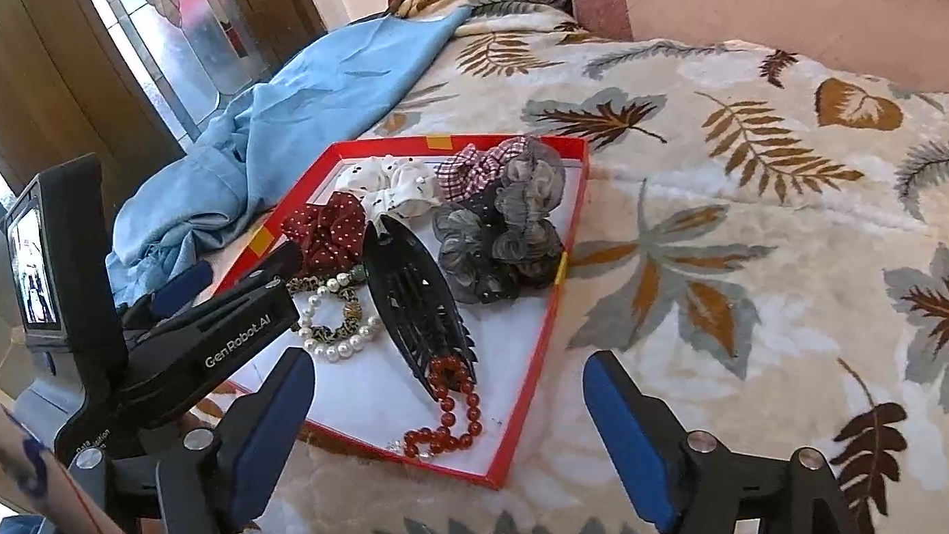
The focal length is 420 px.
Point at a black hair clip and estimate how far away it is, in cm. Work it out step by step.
Position in the image: (412, 295)
Edges: (383, 320), (449, 289)
Span in the image = sqrt((449 - 383)^2 + (320 - 289)^2) = 73 px
True span ≈ 4.2 cm
Depth = focal length * true span / span in the image = 420 * 4.2 / 73 = 24.2 cm
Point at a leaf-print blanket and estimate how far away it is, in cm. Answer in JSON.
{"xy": [787, 255], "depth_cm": 21.9}
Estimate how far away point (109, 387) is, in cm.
10.3
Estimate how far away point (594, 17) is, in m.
0.56
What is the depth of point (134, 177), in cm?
81.1
